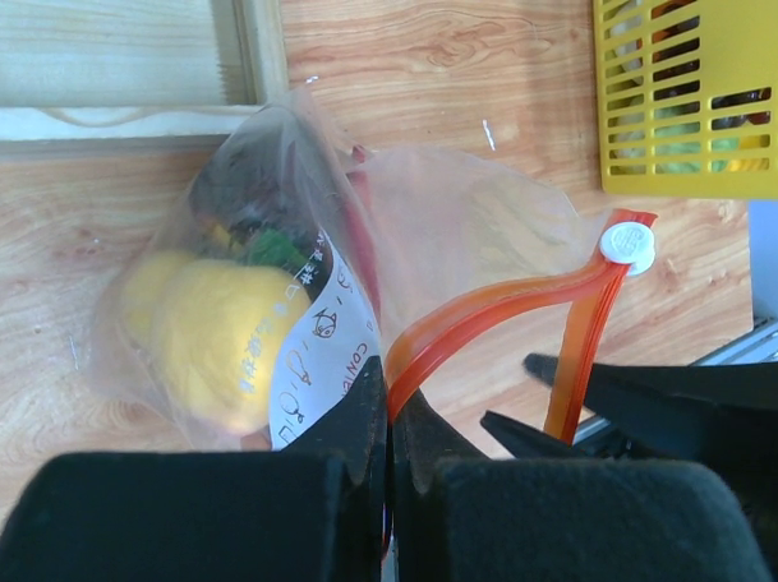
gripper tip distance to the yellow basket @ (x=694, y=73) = 0.375 metres
